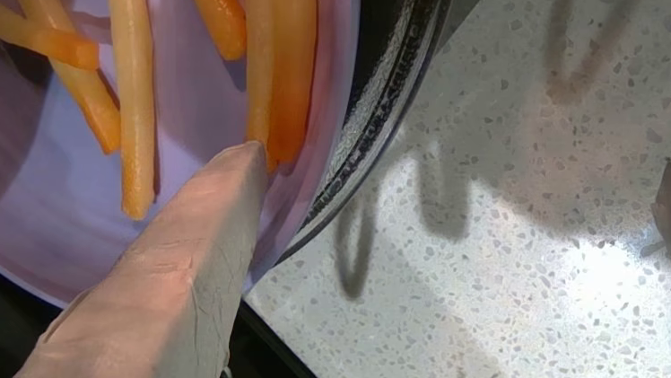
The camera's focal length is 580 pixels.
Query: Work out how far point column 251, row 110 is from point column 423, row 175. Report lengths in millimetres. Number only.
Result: 81
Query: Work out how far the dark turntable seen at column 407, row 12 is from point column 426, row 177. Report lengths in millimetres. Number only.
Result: 91
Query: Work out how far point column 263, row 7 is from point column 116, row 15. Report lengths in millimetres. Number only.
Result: 59
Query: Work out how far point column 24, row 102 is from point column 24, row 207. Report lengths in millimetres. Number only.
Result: 34
